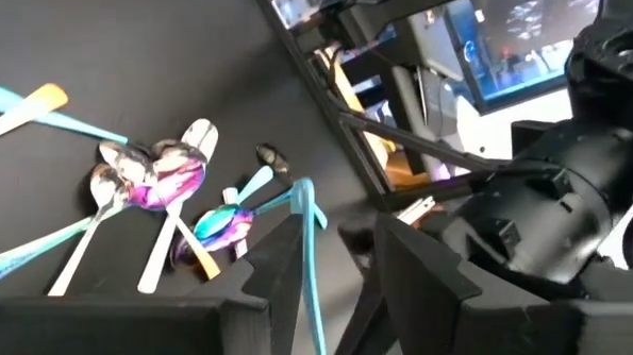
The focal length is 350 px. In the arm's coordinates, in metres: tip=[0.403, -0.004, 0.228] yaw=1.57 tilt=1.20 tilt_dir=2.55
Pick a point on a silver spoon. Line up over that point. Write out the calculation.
Silver spoon: at (110, 188)
Where the gripper would land: (35, 298)
Error right in the image ≈ 0.018 m
Error up in the image ≈ 0.085 m
Image right, in the arm's axes = (cos(yaw), sin(yaw)) = (cos(1.57), sin(1.57)) = (0.001, 1.000)
Image up, in the arm's axes = (-sin(yaw), cos(yaw)) = (-1.000, 0.001)
Move = error right · image right + error up · image up = 0.018 · (0.001, 1.000) + 0.085 · (-1.000, 0.001) = (-0.085, 0.018) m
Goal = tip + move = (0.403, -0.004) + (-0.085, 0.018) = (0.318, 0.014) m
Distance to move = √((-0.085)² + 0.018²) = 0.087 m
Lined up to begin with (within 0.02 m)? 0.087 ≥ 0.02, so no
